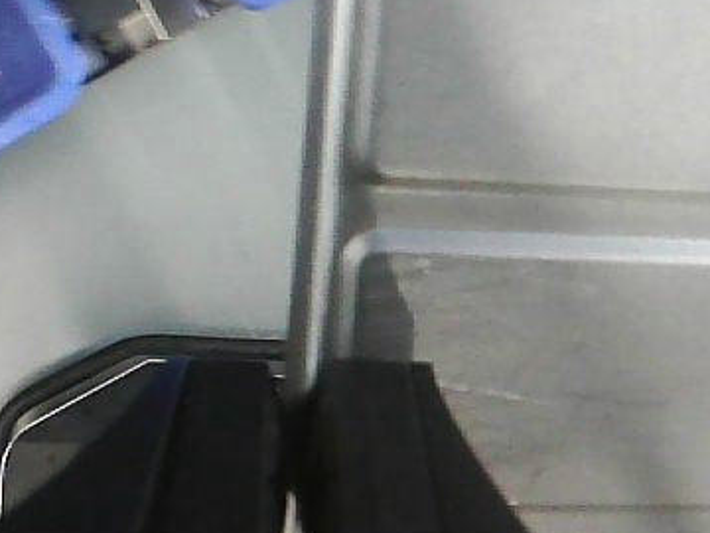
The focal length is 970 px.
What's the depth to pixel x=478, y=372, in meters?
around 0.146 meters
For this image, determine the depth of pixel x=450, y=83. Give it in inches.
around 5.4 inches
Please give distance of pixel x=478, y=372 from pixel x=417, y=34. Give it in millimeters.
around 50 millimeters
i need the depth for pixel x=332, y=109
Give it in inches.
around 4.9 inches
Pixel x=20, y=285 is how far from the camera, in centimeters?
around 88.6 centimeters
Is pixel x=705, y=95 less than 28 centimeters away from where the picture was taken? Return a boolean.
true
